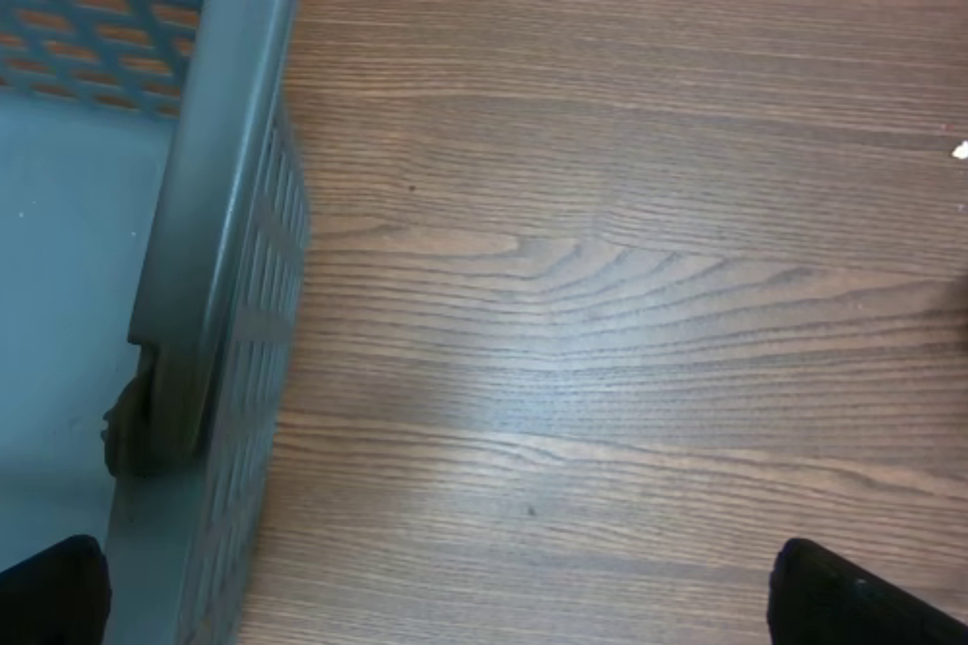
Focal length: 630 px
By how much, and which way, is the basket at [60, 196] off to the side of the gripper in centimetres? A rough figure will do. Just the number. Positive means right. -23
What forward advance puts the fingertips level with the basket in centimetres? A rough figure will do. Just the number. 32
